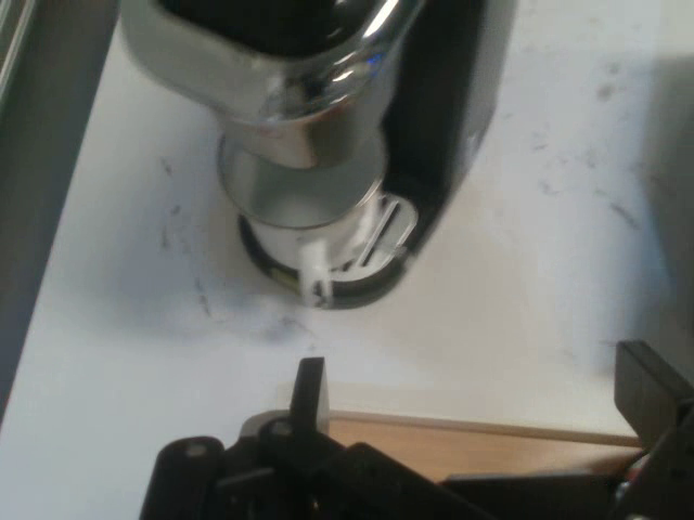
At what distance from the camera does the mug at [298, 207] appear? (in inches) 12.6 inches
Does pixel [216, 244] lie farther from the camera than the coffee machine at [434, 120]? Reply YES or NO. YES
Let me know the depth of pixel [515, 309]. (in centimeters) 40.5 centimeters
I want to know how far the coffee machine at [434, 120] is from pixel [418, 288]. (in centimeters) 11.6 centimeters
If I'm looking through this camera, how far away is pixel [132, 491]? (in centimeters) 37.9 centimeters
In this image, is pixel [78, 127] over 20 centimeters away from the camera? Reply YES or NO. YES
